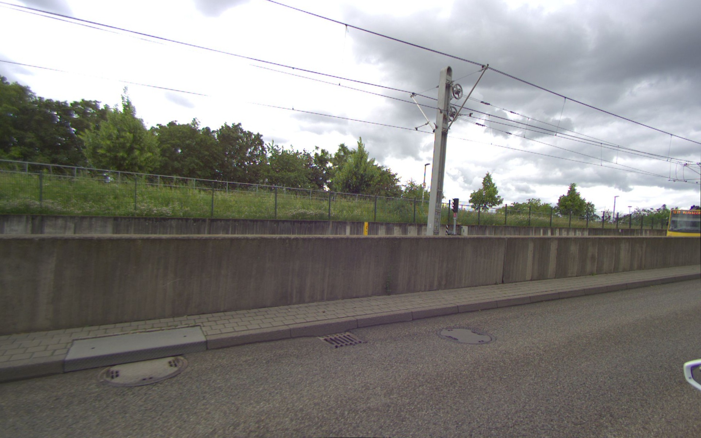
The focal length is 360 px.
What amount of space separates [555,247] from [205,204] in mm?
11949

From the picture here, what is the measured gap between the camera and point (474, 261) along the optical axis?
7.76m

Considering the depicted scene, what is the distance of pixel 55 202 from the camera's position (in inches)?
454

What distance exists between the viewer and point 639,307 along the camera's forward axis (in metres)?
6.65

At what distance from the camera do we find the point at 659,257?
495 inches

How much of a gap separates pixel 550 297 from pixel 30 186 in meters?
15.9

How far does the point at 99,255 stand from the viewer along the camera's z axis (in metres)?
4.32

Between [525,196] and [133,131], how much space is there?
65.9 meters

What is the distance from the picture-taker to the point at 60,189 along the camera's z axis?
12290mm

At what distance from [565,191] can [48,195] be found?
152 feet

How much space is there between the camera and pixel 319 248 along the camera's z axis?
5.82 m

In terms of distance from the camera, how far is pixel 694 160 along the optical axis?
3017cm

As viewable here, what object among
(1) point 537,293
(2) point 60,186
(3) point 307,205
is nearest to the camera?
(1) point 537,293

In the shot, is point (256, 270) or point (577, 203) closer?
point (256, 270)

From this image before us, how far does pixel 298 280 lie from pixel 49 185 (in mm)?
11921

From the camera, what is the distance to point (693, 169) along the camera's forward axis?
30.0 m

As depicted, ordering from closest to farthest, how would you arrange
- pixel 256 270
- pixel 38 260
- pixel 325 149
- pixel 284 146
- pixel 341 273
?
pixel 38 260 < pixel 256 270 < pixel 341 273 < pixel 284 146 < pixel 325 149

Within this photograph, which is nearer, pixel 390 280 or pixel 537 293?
pixel 390 280

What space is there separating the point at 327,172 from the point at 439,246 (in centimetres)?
4828

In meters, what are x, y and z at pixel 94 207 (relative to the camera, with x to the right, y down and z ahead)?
(-8.57, -0.43, 11.88)

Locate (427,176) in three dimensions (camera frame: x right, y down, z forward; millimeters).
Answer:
(2729, -1588, 13137)

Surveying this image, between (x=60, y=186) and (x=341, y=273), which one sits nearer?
(x=341, y=273)

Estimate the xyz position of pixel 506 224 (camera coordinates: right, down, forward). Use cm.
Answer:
(956, 18, 2233)
